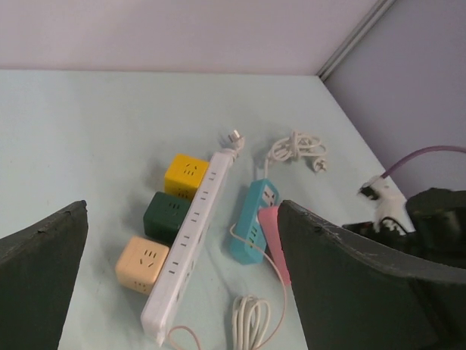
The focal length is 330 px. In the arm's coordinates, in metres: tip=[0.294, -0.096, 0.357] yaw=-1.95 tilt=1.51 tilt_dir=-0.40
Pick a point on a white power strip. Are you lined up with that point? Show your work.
White power strip: pixel (159, 310)
Spot straight below the gripper: (98, 336)
Error right in the picture ≈ 0.060 m
Error up in the picture ≈ 0.020 m
Picture right, in the arm's axes = (cos(yaw), sin(yaw)) = (cos(-1.95), sin(-1.95)) = (-0.370, -0.929)
Picture up, in the arm's axes = (-sin(yaw), cos(yaw)) = (0.929, -0.370)
Move = error right × picture right + error up × picture up = 0.060 × (-0.370, -0.929) + 0.020 × (0.929, -0.370) = (-0.004, -0.063) m
Goal = tip + move = (0.294, -0.096) + (-0.004, -0.063) = (0.290, -0.159) m
Length of the move = √((-0.004)² + (-0.063)²) = 0.063 m
Lined up (within 0.02 m)? 0.063 ≥ 0.02, so no
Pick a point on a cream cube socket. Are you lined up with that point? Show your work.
Cream cube socket: pixel (139, 264)
Spot straight below the gripper: (98, 336)
Error right in the picture ≈ 0.034 m
Error up in the picture ≈ 0.078 m
Picture right, in the arm's axes = (cos(yaw), sin(yaw)) = (cos(-1.95), sin(-1.95)) = (-0.370, -0.929)
Picture up, in the arm's axes = (-sin(yaw), cos(yaw)) = (0.929, -0.370)
Move = error right × picture right + error up × picture up = 0.034 × (-0.370, -0.929) + 0.078 × (0.929, -0.370) = (0.060, -0.060) m
Goal = tip + move = (0.294, -0.096) + (0.060, -0.060) = (0.354, -0.156) m
Length of the move = √(0.060² + (-0.060)²) = 0.085 m
Lined up (within 0.02 m)? 0.085 ≥ 0.02, so no
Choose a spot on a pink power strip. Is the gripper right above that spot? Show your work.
Pink power strip: pixel (266, 215)
Spot straight below the gripper: (98, 336)
Error right in the picture ≈ 0.242 m
Error up in the picture ≈ 0.185 m
Picture right, in the arm's axes = (cos(yaw), sin(yaw)) = (cos(-1.95), sin(-1.95)) = (-0.370, -0.929)
Picture up, in the arm's axes = (-sin(yaw), cos(yaw)) = (0.929, -0.370)
Move = error right × picture right + error up × picture up = 0.242 × (-0.370, -0.929) + 0.185 × (0.929, -0.370) = (0.082, -0.293) m
Goal = tip + move = (0.294, -0.096) + (0.082, -0.293) = (0.376, -0.389) m
Length of the move = √(0.082² + (-0.293)²) = 0.304 m
Lined up (within 0.02 m)? 0.304 ≥ 0.02, so no
